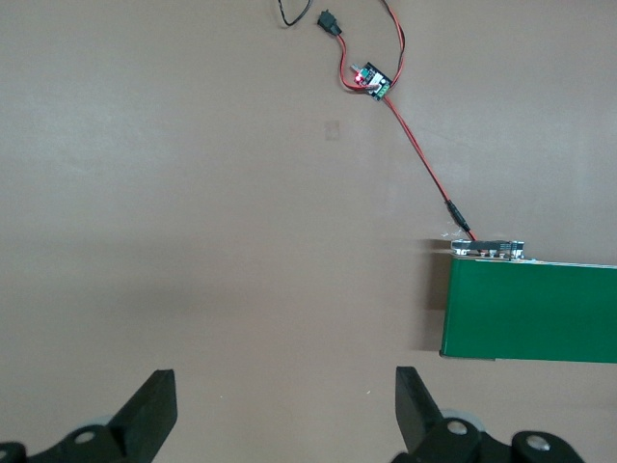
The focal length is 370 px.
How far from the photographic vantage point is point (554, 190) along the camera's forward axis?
23.51 inches

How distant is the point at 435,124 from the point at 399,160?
77mm

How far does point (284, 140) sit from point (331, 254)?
19.2cm

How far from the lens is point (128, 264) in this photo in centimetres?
59.1

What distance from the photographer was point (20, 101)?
1.813 feet

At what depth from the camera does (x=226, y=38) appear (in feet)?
1.807

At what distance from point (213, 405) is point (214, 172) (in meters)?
0.389

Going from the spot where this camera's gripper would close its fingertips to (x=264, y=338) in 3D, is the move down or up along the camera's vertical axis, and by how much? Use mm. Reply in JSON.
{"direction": "down", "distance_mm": 106}

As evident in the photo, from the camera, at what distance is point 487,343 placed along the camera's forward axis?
21.82 inches

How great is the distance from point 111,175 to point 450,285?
541 millimetres

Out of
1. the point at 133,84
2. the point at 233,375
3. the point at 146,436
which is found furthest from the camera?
the point at 233,375

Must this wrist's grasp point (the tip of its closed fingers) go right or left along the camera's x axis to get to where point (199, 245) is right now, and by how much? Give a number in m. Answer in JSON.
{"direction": "left", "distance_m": 0.168}

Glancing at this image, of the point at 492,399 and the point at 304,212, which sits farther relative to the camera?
the point at 492,399

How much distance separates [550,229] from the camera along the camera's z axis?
60.5cm

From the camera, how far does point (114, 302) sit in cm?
59.8

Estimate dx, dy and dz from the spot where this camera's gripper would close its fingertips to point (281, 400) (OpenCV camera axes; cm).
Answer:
(-4.0, 21.8, 46.7)

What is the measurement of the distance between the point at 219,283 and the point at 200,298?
0.041m

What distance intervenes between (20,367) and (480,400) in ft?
2.541

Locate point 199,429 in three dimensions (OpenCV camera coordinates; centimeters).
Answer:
(-19.2, 33.1, 63.3)

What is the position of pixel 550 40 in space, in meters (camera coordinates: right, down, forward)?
(0.366, -0.299, 0.566)

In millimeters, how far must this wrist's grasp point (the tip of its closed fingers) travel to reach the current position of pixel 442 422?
73

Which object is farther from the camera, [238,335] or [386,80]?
[238,335]

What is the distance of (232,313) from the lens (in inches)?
23.93

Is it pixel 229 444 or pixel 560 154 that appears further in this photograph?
pixel 229 444

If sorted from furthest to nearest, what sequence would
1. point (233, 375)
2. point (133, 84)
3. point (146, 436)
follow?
point (233, 375)
point (133, 84)
point (146, 436)

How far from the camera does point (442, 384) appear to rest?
0.637 metres

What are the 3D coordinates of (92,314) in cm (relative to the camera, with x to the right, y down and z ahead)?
(-35.6, 12.8, 60.0)
